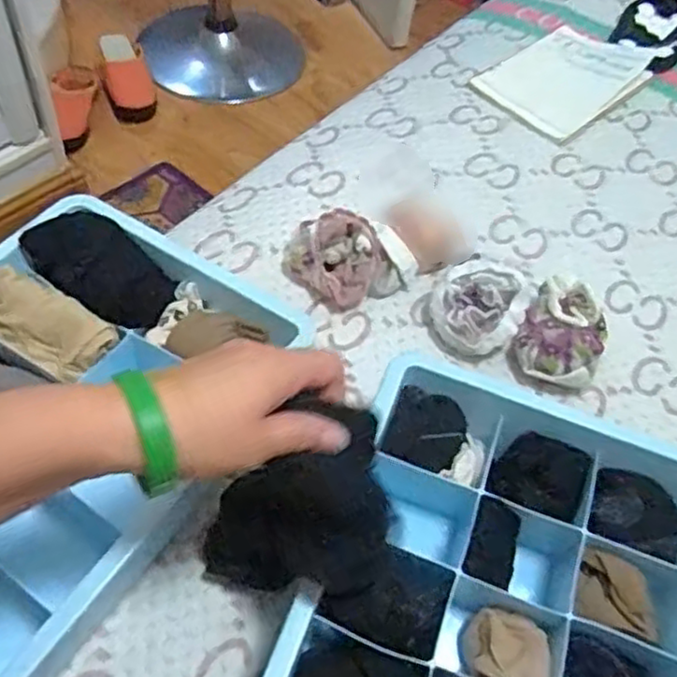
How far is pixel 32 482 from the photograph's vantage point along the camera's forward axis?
29.7 centimetres

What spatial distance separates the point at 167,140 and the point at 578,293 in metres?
1.06

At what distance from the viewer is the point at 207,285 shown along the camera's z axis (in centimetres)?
51.9

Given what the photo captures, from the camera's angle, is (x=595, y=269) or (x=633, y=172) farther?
(x=633, y=172)

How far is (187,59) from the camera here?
57.23 inches

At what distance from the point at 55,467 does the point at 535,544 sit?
326 mm

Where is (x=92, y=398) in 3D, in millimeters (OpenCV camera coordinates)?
(-105, 26, 299)

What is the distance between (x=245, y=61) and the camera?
146.6 centimetres

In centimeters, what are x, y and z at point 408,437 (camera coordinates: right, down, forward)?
(4.8, 6.7, 47.9)

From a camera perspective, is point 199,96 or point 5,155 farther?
point 199,96

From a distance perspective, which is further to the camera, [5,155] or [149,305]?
[5,155]

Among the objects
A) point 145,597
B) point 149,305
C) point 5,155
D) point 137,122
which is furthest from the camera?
point 137,122

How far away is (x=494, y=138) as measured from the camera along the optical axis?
72.3 cm

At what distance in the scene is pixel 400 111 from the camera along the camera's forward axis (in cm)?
74.2

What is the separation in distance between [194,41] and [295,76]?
8.69 inches

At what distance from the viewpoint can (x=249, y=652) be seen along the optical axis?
0.43 meters

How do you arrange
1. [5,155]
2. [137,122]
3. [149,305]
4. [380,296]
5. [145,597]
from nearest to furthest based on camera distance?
[145,597]
[149,305]
[380,296]
[5,155]
[137,122]

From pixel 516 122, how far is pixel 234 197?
1.026 ft

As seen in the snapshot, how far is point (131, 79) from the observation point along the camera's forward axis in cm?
139.2

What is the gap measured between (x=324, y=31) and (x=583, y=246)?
1.10m

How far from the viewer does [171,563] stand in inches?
18.10

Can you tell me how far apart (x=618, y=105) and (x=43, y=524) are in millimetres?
702

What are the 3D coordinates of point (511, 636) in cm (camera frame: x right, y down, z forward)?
(10.3, 17.6, 41.5)
